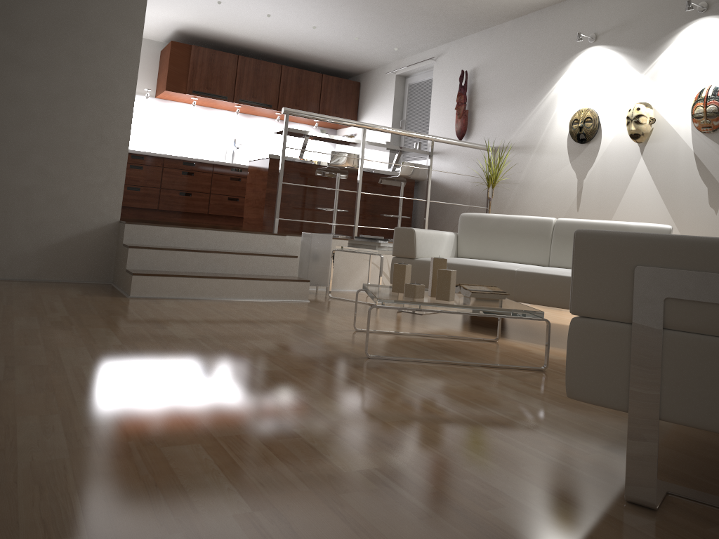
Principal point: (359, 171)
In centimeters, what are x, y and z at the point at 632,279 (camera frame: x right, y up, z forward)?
(60, -24, 136)

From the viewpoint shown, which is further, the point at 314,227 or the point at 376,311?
the point at 314,227

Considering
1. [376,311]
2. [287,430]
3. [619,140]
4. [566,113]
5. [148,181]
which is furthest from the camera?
[148,181]

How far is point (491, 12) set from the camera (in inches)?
242

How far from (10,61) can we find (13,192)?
89 cm

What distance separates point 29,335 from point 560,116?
14.9 ft

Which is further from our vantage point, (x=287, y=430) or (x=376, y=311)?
(x=376, y=311)

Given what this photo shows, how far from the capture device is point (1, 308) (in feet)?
9.85

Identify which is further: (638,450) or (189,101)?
(189,101)

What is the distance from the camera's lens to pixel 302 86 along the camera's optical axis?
27.8 feet

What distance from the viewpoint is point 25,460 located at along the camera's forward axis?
1261 mm

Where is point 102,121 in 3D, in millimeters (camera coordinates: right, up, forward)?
(-1850, 360, 4420)

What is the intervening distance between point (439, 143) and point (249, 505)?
6121 mm

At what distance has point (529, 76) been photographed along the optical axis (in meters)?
5.95

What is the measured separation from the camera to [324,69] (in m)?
8.91

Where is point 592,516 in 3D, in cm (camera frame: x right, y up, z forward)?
(47, -69, 123)

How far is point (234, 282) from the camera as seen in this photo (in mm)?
4086

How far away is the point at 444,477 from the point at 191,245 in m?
3.39

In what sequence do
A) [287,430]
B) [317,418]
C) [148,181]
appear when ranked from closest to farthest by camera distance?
[287,430]
[317,418]
[148,181]

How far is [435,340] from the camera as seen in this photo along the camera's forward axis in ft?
10.5

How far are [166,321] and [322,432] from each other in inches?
66.8

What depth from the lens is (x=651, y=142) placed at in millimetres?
4721

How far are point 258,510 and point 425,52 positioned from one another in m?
6.84
